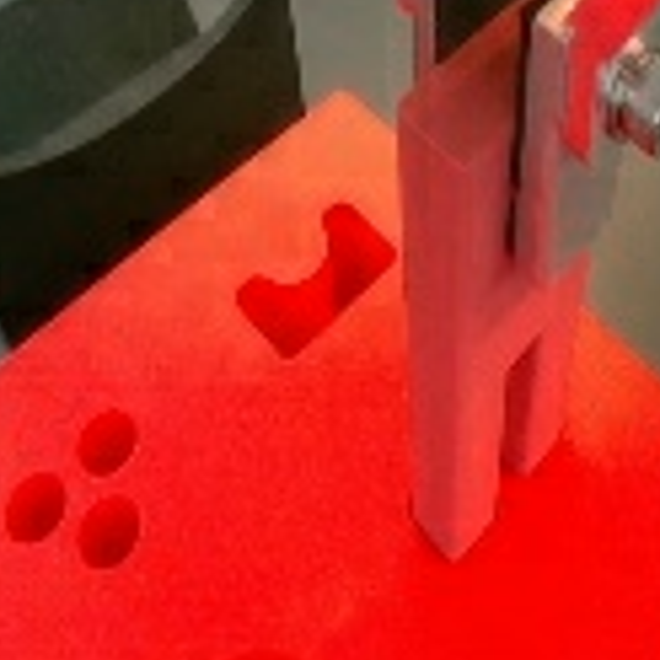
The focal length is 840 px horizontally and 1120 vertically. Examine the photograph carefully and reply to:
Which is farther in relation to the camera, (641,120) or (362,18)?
(362,18)

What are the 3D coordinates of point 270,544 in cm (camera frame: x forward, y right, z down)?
(20.3, -1.3, 3.8)

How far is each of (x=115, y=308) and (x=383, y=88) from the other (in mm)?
152

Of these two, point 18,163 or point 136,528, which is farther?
point 18,163

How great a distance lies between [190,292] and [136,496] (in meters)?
0.049

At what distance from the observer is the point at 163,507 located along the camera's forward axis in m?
0.211

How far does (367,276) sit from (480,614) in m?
0.096

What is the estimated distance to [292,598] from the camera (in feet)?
0.641

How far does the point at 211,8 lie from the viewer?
39.0 centimetres

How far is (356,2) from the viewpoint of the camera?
38.1 cm

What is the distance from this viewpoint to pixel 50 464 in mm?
221

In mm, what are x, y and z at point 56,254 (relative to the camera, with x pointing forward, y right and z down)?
(278, -84, -17)

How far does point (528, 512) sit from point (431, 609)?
0.030m

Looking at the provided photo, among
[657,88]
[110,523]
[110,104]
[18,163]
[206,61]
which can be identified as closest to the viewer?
[657,88]

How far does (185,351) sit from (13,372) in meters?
0.045

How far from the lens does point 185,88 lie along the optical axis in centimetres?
27.8

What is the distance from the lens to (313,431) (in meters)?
0.217

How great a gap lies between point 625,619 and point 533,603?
0.021 meters

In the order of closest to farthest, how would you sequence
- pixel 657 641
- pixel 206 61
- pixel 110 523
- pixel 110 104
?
1. pixel 657 641
2. pixel 110 523
3. pixel 206 61
4. pixel 110 104

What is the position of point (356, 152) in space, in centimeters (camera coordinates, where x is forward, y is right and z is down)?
(26.3, 0.9, -4.1)

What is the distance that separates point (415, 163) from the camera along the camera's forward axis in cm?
12.5

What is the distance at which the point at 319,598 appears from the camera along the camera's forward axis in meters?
0.194

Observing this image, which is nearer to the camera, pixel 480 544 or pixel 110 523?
pixel 480 544
